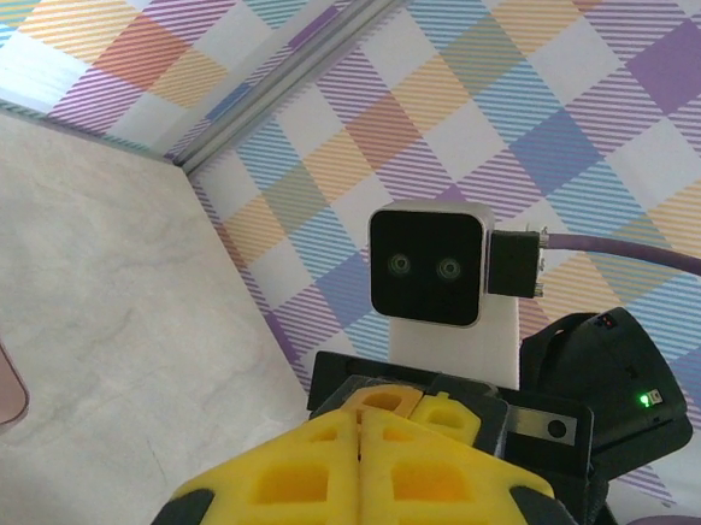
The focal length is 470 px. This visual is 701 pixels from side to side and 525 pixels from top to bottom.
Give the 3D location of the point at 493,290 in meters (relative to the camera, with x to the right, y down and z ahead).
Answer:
(0.051, 0.010, 0.167)

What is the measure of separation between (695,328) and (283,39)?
2.241ft

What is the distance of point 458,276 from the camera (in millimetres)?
165

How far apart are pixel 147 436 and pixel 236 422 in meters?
0.123

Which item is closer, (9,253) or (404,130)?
(9,253)

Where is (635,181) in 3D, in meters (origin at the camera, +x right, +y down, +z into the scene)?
(0.371, -0.106, 0.607)

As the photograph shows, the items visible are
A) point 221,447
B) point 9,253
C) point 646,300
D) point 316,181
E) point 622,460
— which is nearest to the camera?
point 622,460

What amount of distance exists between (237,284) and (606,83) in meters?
0.579

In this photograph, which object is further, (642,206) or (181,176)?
(181,176)

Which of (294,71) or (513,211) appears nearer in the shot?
(513,211)

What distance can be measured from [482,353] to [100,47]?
56.4 centimetres

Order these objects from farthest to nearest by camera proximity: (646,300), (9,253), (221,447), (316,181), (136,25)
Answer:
1. (316,181)
2. (646,300)
3. (136,25)
4. (221,447)
5. (9,253)

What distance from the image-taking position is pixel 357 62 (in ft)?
2.401

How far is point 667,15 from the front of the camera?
593 millimetres

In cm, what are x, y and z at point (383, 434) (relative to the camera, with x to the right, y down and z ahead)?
(0.6, 2.9, 8.0)

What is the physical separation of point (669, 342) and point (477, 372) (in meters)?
0.558

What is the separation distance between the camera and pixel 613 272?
616 millimetres

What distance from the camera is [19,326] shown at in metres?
0.375

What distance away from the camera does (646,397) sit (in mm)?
204

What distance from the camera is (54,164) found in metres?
0.519

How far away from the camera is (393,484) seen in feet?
0.213

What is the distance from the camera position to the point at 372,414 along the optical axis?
0.284ft

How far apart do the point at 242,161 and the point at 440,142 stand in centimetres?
33.1
